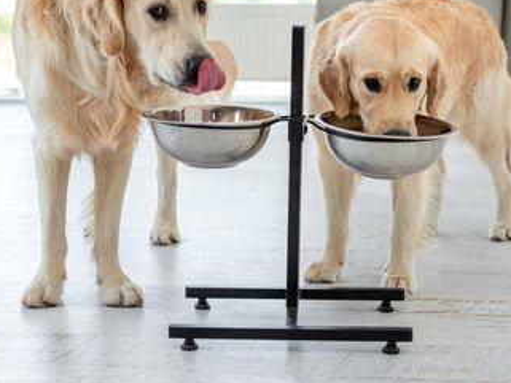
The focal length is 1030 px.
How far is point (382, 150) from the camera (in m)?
1.845
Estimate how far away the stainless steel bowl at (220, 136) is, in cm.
189.4
